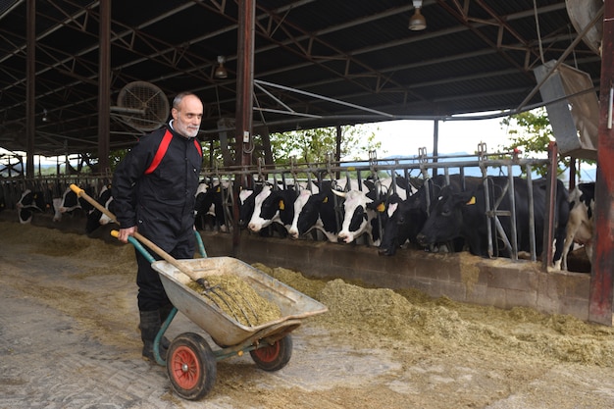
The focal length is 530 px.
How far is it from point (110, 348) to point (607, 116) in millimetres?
4437

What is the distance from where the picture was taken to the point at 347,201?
7.09 meters

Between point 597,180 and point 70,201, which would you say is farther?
point 70,201

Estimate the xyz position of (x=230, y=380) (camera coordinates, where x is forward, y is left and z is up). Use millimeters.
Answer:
(3379, 485, -1120)

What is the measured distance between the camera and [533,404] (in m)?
3.07

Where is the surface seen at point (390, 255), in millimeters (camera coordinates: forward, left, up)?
(6043, -957, -582)

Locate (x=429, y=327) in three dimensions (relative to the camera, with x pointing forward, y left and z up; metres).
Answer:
(4.42, -1.02, -1.02)

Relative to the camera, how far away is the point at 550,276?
482 cm

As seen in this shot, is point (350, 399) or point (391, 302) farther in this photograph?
point (391, 302)

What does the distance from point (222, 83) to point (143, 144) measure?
1389 centimetres

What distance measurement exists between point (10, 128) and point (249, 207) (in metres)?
23.9

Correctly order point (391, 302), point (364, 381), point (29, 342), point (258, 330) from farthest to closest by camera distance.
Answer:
point (391, 302) → point (29, 342) → point (364, 381) → point (258, 330)

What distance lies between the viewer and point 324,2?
1108 centimetres

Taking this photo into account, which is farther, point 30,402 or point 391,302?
point 391,302

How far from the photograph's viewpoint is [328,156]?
7141mm

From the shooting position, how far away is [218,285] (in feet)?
10.6

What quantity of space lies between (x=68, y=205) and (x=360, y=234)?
804 centimetres

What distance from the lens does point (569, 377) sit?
3510 millimetres

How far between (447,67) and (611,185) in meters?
8.92

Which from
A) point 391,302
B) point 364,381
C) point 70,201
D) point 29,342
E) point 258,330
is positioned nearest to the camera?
point 258,330

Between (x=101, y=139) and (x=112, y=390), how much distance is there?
956 cm

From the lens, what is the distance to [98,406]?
9.70 feet

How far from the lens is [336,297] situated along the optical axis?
17.2 feet
